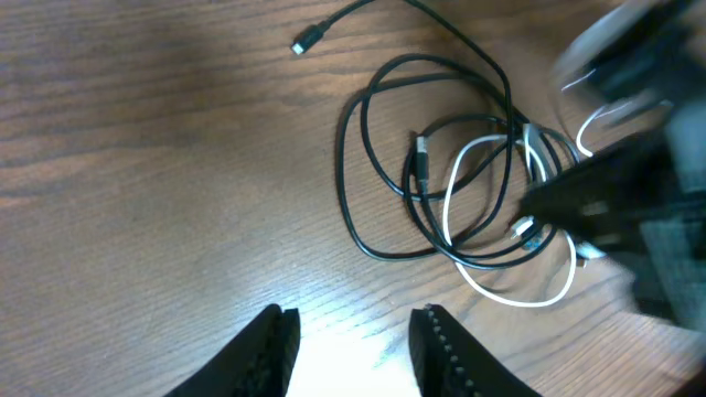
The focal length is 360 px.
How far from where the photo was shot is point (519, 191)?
0.31 m

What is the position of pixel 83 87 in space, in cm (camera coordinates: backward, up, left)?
(-22.6, 7.1, 17.4)

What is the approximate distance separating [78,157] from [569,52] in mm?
414

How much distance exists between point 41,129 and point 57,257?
79 millimetres

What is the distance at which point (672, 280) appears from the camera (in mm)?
157

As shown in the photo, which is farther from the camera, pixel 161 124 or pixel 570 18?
pixel 570 18

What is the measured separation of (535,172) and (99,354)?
35.2 cm

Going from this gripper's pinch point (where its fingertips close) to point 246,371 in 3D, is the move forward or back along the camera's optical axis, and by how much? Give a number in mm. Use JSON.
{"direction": "back", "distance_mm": 29}

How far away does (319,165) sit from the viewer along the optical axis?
10.43 inches

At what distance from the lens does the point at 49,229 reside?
0.706 ft

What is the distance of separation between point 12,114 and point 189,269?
0.14m

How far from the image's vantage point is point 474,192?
300mm

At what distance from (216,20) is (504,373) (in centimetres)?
27.7

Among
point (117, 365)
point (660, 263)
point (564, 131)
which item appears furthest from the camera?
point (564, 131)

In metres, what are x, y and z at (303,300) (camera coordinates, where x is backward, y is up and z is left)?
(-0.254, -0.072, 0.037)

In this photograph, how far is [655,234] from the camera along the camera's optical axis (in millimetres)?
157

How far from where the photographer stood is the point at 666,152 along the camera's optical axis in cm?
16.8

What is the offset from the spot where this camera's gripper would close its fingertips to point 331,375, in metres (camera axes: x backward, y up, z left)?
(-0.160, -0.092, 0.016)

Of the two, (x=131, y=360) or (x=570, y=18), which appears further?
(x=570, y=18)

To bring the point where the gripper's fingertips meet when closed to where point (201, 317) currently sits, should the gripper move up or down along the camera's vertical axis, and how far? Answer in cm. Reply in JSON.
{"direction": "down", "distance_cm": 4.4}

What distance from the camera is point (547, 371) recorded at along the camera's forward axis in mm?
306

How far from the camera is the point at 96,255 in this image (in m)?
0.22

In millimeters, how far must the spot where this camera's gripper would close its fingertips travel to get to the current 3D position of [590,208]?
151

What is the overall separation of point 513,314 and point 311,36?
0.907 ft

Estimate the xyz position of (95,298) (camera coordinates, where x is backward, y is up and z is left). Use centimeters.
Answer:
(-21.9, -6.1, 16.1)

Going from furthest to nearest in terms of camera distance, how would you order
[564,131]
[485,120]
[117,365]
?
1. [564,131]
2. [485,120]
3. [117,365]
